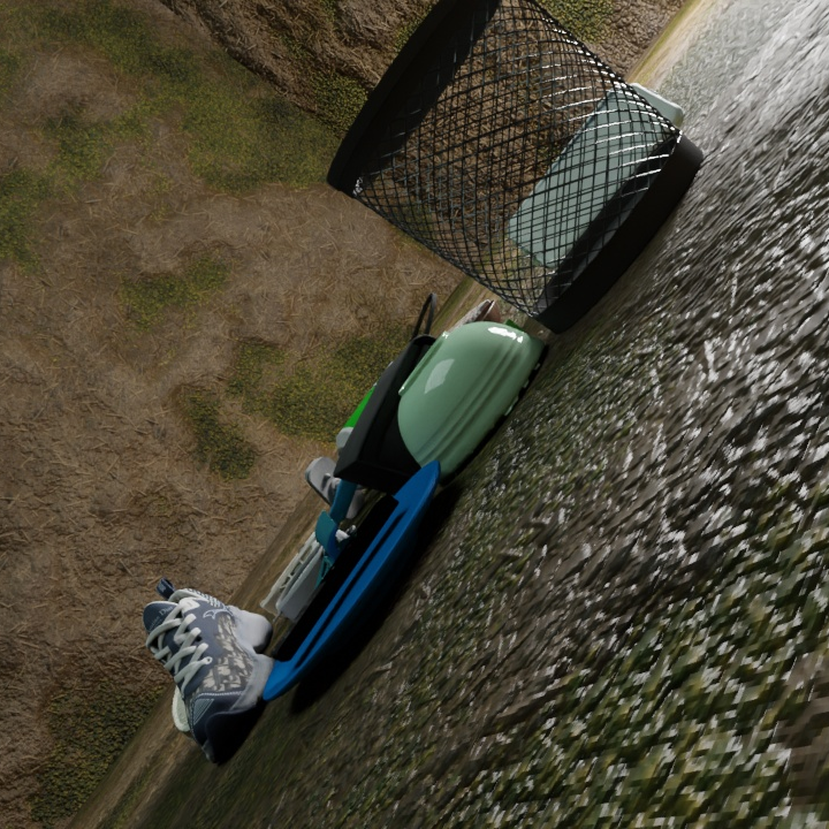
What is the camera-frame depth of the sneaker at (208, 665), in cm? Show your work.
Opposite edges: (211, 596), (211, 761)
Physical size parallel to the image plane ≈ 16.3 cm
Size in the image = 761 - 596 = 165 px
Focal length ≈ 1060 px
Depth = focal length * physical size / size in the image = 1060 * 16.3 / 165 = 104.7 cm
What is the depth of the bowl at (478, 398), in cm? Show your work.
Opposite edges: (523, 330), (418, 465)
Physical size parallel to the image plane ≈ 14.5 cm
Size in the image = sqrt((523 - 418)^2 + (465 - 330)^2) = 171 px
Depth = focal length * physical size / size in the image = 1060 * 14.5 / 171 = 89.9 cm
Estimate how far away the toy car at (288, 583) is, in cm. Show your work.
Opposite edges: (322, 548), (274, 615)
Physical size parallel to the image plane ≈ 10.0 cm
Size in the image = sqrt((322 - 274)^2 + (615 - 548)^2) = 82 px
Depth = focal length * physical size / size in the image = 1060 * 10.0 / 82 = 129.3 cm
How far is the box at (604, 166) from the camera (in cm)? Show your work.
Opposite edges: (658, 94), (524, 252)
Physical size parallel to the image plane ≈ 22.2 cm
Size in the image = sqrt((658 - 524)^2 + (252 - 94)^2) = 207 px
Depth = focal length * physical size / size in the image = 1060 * 22.2 / 207 = 113.7 cm
